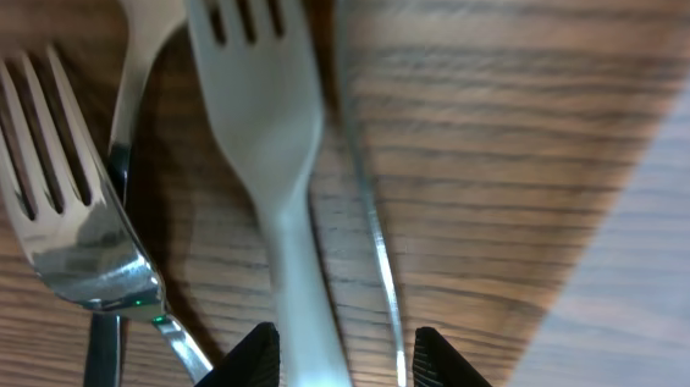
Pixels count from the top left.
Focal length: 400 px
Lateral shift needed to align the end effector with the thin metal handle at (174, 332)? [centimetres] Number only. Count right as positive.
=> -5.3
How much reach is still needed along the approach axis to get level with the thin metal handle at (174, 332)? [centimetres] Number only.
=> 2.2
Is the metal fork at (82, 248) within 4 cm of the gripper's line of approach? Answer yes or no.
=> no
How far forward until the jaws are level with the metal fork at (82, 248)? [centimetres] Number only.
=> 0.7
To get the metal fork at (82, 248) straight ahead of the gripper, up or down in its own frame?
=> up
